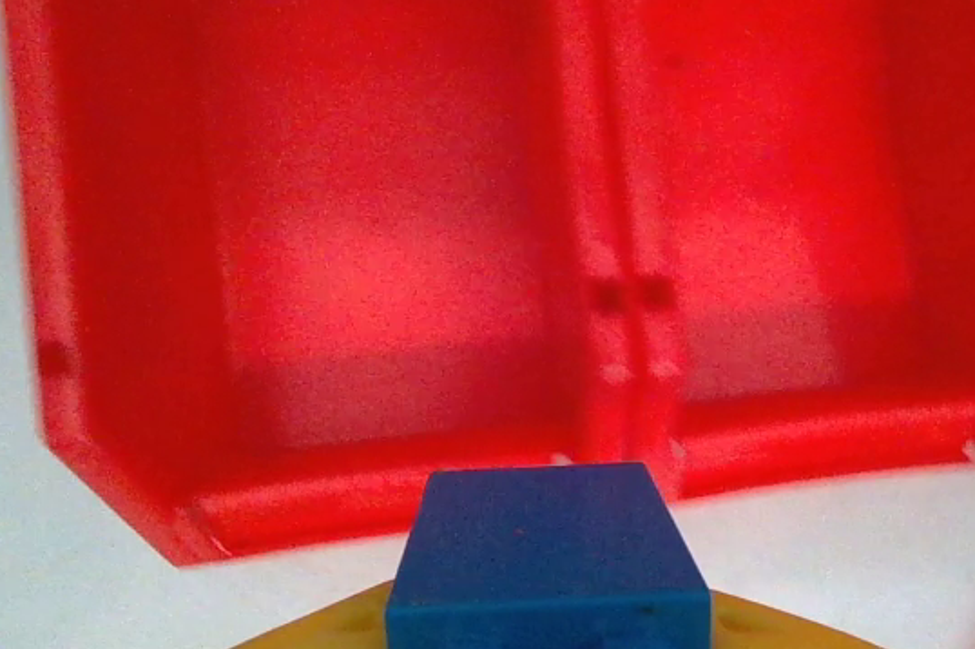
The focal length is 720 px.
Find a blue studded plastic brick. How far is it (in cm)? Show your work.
Position in the image: (548, 615)
Edges: (386, 630), (709, 630)
Span in the image = 709 - 386 = 323 px
Actual span ~ 3.0 cm
Depth = focal length * actual span / span in the image = 720 * 3.0 / 323 = 6.7 cm
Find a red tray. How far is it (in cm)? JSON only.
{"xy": [736, 207], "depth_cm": 22.9}
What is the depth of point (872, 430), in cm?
18.9
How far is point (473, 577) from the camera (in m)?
0.069
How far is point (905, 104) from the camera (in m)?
0.225
